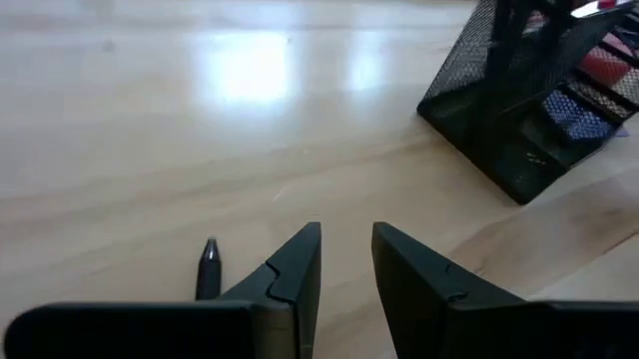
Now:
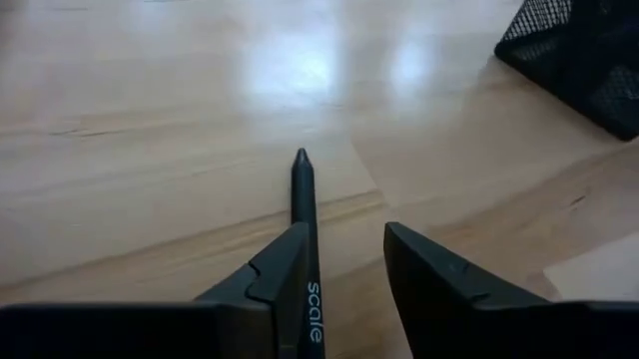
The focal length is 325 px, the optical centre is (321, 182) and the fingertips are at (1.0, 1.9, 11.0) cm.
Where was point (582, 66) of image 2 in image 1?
[490, 128]
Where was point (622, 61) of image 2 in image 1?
[524, 119]
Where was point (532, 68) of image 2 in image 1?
[449, 128]
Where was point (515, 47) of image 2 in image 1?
[436, 104]
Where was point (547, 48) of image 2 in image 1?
[463, 104]
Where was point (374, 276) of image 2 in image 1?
out of view
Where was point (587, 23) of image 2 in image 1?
[496, 80]
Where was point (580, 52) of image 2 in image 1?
[489, 114]
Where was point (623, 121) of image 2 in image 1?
[523, 186]
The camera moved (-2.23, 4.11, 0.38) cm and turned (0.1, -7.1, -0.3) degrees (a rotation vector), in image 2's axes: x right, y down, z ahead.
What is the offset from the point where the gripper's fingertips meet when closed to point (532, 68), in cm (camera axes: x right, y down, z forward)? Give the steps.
Match in image 1: (449, 128)
Lens distortion: small
With the camera's turn undone = (449, 128) rotated by (-0.1, 7.1, 0.3) degrees = (498, 126)
Parallax in y = 126 − 68 = 58 px
Pixels from centre = 126 − 182 = -56 px
Depth = (focal length × move down − pixels from centre × move ahead) ÷ parallax = (325 × 4.11 − (-56) × 0.38) ÷ 58 = (1335.75 − (-21.28)) ÷ 58 = 1357.03 ÷ 58 = 23.4 cm
Right of the camera ≈ 15.4 cm
Down from the camera ≈ -8.3 cm
From the fingertips = (right, down, depth) − fingertips = (15.4, -8.3, 23.4) − (1.0, 1.9, 11.0) = (14.4, -10.2, 12.4) cm
Between the fingers? no
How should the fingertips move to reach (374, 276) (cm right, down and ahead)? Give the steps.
Match in image 1: out of view, so can't triangulate
Estimated depth ≈ 12.2 cm
Right of the camera = (x − centre x) × depth ÷ focal length = (374 − 321) × 12.2 ÷ 325 = 2.0 cm
Down from the camera = (y − centre y) × depth ÷ focal length = (276 − 182) × 12.2 ÷ 325 = 3.5 cm
From the fingertips = (right, down, depth) − fingertips = (2.0, 3.5, 12.2) − (1.0, 1.9, 11.0) = (1.0, 1.6, 1.2) cm
Between the fingers? no
